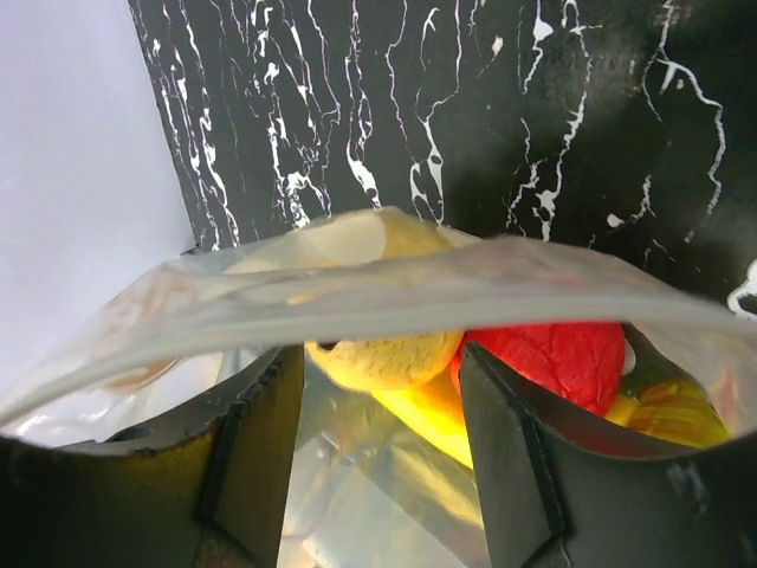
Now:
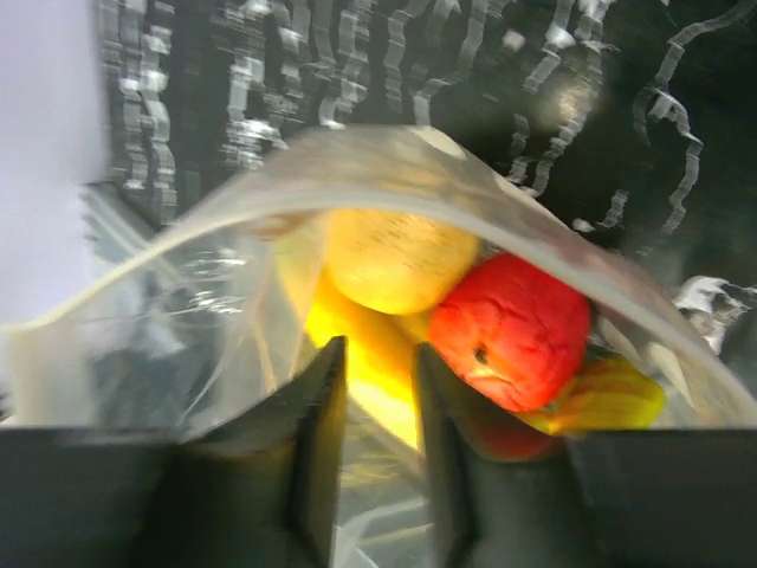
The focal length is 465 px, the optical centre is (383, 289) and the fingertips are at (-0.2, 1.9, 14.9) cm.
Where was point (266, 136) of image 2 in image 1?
[301, 185]
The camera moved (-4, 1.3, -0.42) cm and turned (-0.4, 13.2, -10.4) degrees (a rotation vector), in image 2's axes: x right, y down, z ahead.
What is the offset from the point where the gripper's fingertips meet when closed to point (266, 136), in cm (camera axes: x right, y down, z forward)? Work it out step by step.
In image 1: (301, 185)
Lens distortion: small
With the camera's turn undone = (301, 185) rotated by (0.4, -13.2, 10.4) degrees = (207, 150)
Disparity in x = 207 - 266 = -59 px
Pixels from centre = 207 - 383 = -176 px
Depth = (focal length · move right - pixels from centre · move ahead) / disparity = (465 · (-4) - (-176) · (-0.42)) / (-59) = (-1860 - 73.92) / (-59) = -1933.92 / (-59) = 32.8 cm
Right of the camera = (x - centre x) · depth / focal length = (266 - 383) · 32.8 / 465 = -8.3 cm
Down from the camera = (y - centre y) · depth / focal length = (136 - 289) · 32.8 / 465 = -10.8 cm
From the fingertips = (right, down, depth) - fingertips = (-8.3, -10.8, 32.8) - (-0.2, 1.9, 14.9) = (-8.1, -12.7, 17.9) cm
Would the fingertips close on that exact spot? no
